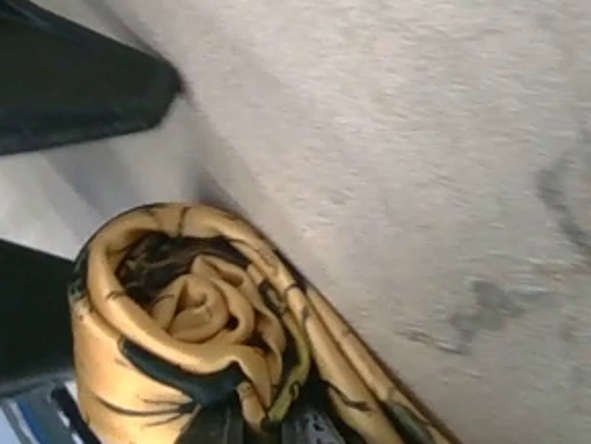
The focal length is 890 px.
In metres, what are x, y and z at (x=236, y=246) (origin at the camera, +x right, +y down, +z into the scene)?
(-0.010, 0.004, 0.147)

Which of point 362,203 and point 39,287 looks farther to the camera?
point 39,287

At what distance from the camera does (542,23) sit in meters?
0.082

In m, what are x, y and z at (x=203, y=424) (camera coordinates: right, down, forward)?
(-0.012, 0.027, 0.120)

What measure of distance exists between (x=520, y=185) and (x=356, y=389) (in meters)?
0.050

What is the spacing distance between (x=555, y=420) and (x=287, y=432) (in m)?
0.039

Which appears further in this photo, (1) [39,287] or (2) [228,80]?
(1) [39,287]

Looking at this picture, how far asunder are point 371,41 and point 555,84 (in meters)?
0.027

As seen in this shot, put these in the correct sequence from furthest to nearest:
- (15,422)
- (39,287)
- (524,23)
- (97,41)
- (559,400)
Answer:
(15,422), (39,287), (97,41), (559,400), (524,23)

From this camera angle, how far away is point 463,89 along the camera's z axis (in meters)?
0.095

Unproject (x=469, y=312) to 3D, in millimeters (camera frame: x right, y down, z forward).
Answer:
(22, 11, 112)

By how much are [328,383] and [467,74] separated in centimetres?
6.0

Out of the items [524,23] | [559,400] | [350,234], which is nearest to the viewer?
[524,23]

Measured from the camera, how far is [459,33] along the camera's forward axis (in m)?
0.092

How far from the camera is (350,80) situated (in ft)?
0.365

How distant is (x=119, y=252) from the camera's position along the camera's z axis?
0.146 metres

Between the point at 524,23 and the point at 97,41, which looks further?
the point at 97,41

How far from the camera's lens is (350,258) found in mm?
130

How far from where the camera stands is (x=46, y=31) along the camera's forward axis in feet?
0.495

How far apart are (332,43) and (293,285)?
0.045 m

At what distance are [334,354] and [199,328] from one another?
2.1 cm

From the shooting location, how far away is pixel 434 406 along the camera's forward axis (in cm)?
12.8

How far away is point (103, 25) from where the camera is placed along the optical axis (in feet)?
0.555
